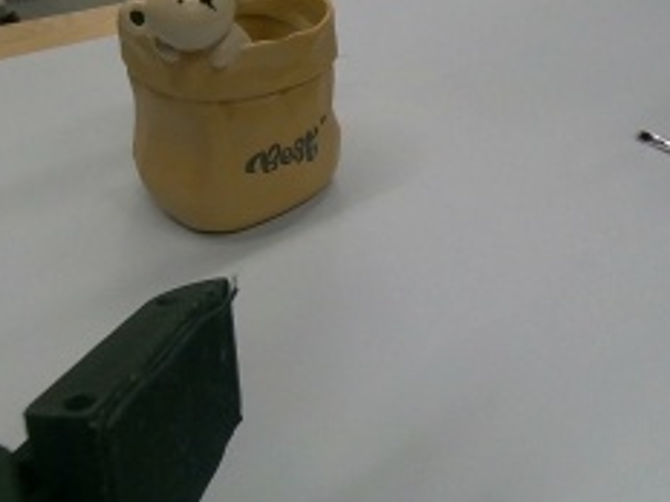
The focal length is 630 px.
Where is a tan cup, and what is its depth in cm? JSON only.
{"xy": [235, 125], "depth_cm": 22.6}
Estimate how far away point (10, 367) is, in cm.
20.3
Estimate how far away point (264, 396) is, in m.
0.204
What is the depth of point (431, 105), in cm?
34.6
